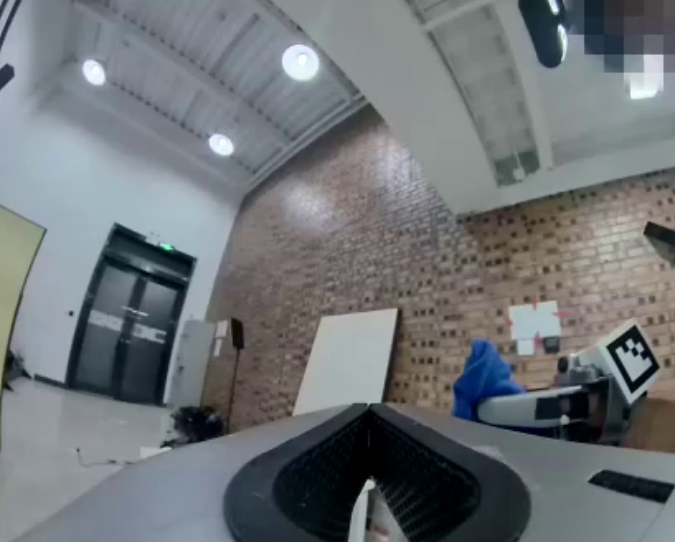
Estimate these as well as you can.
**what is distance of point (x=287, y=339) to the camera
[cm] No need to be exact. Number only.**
280

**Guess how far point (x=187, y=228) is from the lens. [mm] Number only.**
5190

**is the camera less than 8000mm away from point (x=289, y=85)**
yep

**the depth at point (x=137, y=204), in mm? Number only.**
4460

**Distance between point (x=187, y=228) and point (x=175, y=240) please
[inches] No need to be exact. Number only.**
15

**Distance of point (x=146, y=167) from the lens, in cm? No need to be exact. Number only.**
461

